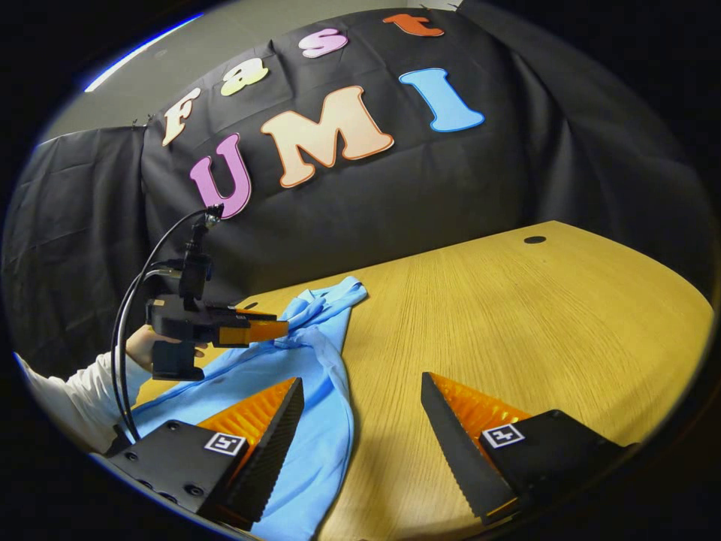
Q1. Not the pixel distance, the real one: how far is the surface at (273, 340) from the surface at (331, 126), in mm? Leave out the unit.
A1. 666

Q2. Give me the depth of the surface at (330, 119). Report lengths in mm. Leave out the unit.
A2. 589

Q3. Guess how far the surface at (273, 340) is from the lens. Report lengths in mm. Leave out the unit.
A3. 365

